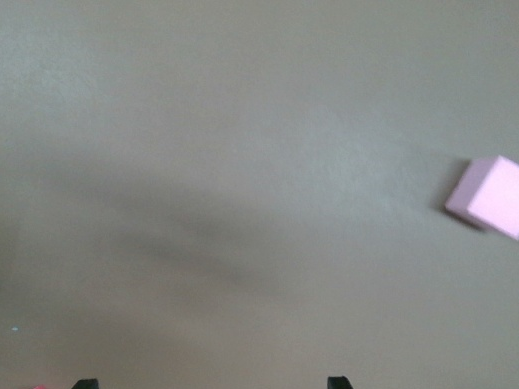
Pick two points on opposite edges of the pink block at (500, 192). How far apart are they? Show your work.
True size ≈ 7.0 cm
Endpoints: (482, 227), (516, 163)
Apparent size = √((516 - 482)² + (227 - 163)²) = 72 px
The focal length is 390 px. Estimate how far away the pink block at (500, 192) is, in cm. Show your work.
Depth = focal length · true size / apparent size = 390 · 7.0 / 72 = 37.9 cm
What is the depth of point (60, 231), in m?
0.512
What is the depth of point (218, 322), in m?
0.503
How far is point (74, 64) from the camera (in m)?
0.480
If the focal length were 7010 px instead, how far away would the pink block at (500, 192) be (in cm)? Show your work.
Depth = focal length · true size / apparent size = 7010 · 7.0 / 72 = 681.5 cm
